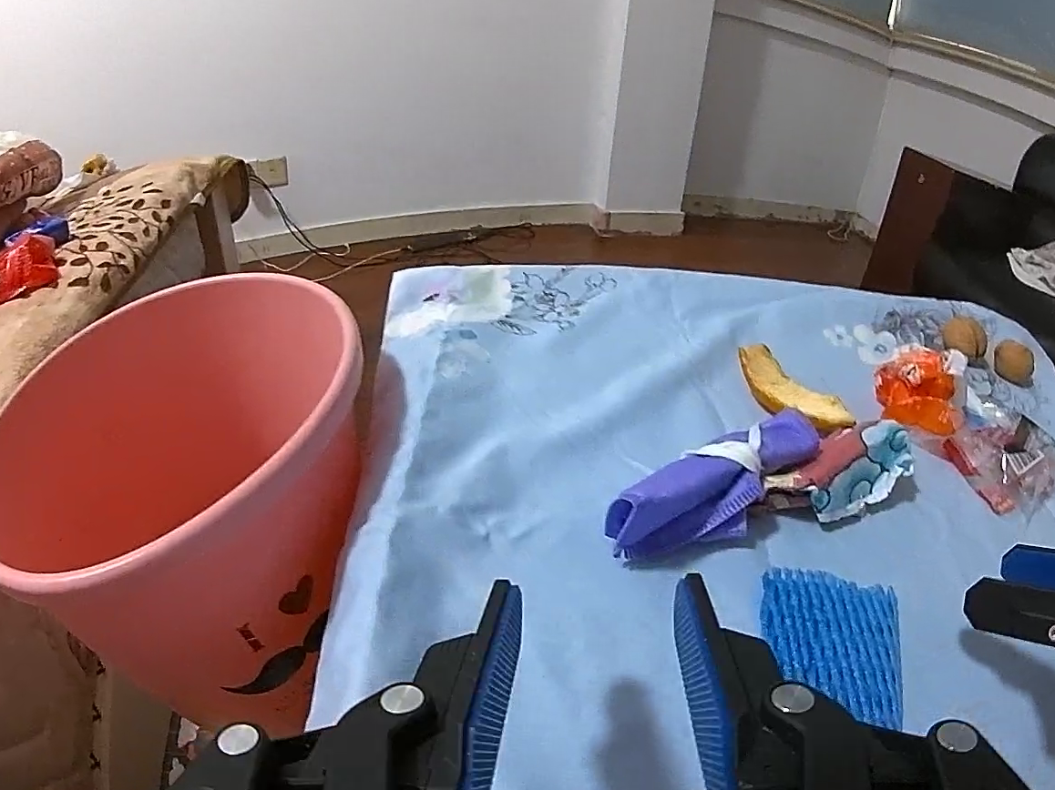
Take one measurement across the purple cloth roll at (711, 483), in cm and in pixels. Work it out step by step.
True size ≈ 3.6 cm
Edges: (697, 452), (736, 538)
Apparent size = √((736 − 697)² + (538 − 452)²) = 94 px
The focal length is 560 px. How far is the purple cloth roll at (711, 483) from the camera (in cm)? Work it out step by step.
Depth = focal length × true size ÷ apparent size = 560 × 3.6 ÷ 94 = 21.4 cm
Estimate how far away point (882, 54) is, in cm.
165.7
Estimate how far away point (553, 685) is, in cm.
16.2
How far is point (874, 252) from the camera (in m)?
1.325
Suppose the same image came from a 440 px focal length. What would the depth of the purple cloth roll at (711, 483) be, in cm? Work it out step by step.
Depth = focal length × true size ÷ apparent size = 440 × 3.6 ÷ 94 = 16.9 cm
